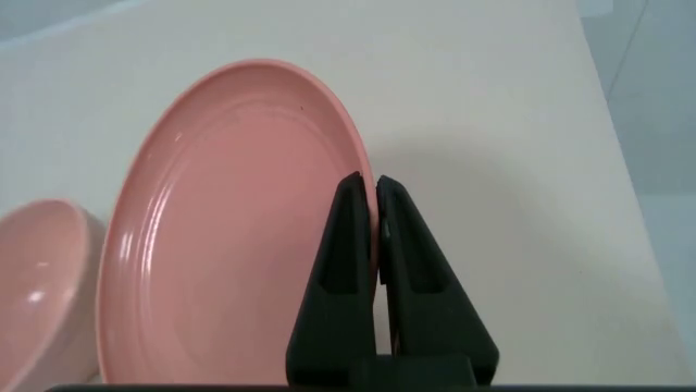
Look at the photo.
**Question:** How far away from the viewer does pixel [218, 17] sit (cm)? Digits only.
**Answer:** 39.6

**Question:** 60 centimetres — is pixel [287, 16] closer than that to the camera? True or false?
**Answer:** true

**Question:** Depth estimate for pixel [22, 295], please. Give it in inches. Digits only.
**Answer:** 10.3

